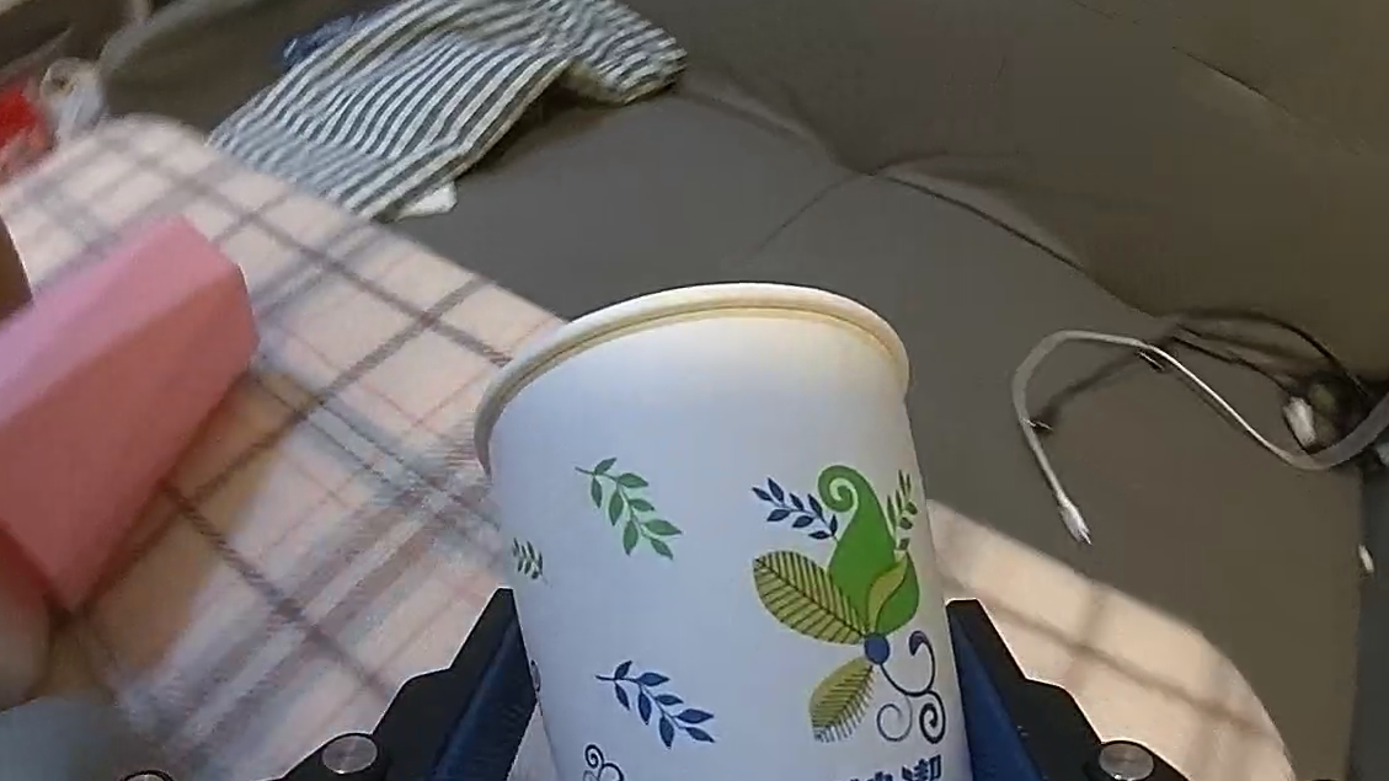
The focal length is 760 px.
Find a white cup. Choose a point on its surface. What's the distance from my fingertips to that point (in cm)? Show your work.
Where the fingertips would meet: at (746, 620), depth: about 12.9 cm
White cup: at (728, 592), depth: about 8.4 cm
Forward = object depth - fingertip depth = 8.4 - 12.9 = -4.5 cm
Right of the fingertips: about -0.2 cm
Down from the fingertips: about -1.6 cm
Total distance = sqrt(forward^2 + right^2 + down^2) = sqrt((-4.5)^2 + (-0.2)^2 + (-1.6)^2) = 4.8 cm
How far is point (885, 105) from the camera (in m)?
0.673
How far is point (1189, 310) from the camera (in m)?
0.607
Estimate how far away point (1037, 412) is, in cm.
50.8
